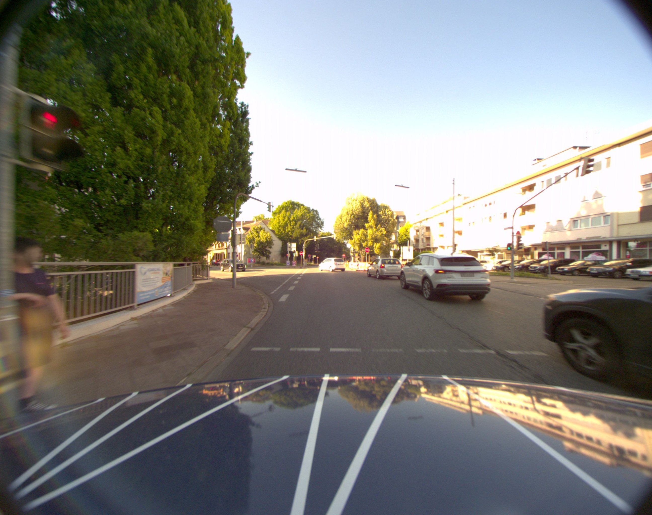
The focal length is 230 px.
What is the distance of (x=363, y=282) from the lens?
1526cm

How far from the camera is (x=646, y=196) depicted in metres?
19.6

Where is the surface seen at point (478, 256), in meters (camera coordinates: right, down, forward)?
(28.93, -0.76, 43.80)

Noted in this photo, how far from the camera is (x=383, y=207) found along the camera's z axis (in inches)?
2130

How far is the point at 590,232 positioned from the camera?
23.6 meters

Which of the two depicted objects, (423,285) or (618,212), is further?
(618,212)

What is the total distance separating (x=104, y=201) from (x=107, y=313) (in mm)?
5045

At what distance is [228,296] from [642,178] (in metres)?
34.2

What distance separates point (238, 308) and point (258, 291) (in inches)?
184

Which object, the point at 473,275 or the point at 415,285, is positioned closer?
the point at 473,275

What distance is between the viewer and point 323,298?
9574mm

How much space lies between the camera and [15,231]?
553 cm

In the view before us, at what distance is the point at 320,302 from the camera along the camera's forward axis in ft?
29.3

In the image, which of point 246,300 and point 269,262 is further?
point 269,262

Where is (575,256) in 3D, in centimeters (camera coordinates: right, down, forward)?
(2781, -43, 2569)

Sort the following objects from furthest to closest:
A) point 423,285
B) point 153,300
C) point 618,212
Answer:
point 618,212
point 423,285
point 153,300

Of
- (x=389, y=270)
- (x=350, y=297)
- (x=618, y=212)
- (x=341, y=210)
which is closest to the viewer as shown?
(x=350, y=297)

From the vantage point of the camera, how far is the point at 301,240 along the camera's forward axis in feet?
204

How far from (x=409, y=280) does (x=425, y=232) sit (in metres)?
56.9

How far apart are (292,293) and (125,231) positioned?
6880 mm

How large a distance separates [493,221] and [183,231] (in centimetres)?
4318

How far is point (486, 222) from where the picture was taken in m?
39.2

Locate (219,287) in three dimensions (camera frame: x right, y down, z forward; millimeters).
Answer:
(-6344, 1580, 13477)
